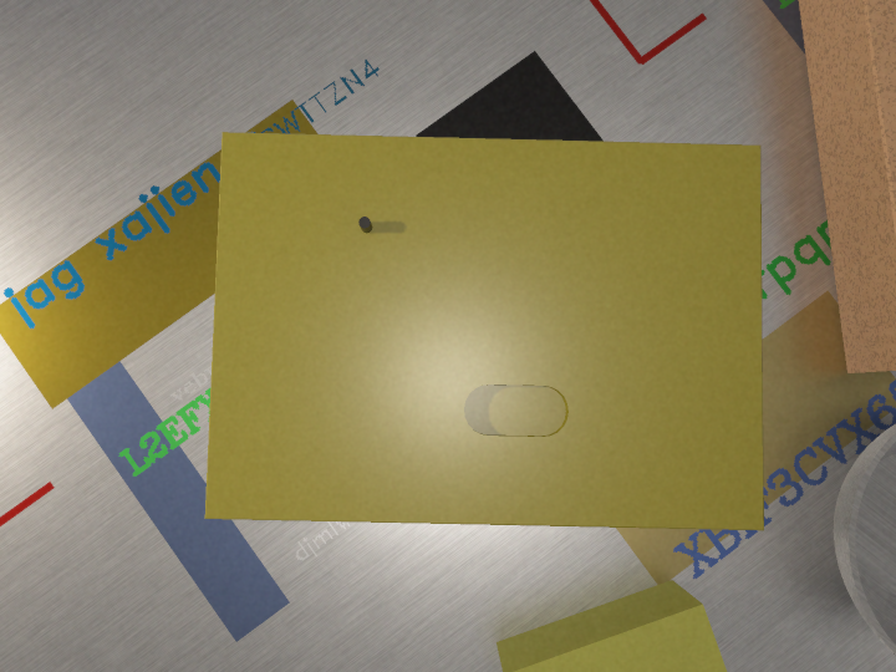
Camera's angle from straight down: 4°
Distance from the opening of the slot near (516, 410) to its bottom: 0.006 metres
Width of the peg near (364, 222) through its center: 0.004 metres
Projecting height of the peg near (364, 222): 0.009 metres
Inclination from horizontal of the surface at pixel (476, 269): 0°
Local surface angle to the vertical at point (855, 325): 0°
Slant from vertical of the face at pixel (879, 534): 90°
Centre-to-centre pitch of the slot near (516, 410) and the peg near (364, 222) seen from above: 0.088 metres
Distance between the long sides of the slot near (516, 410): 0.019 metres
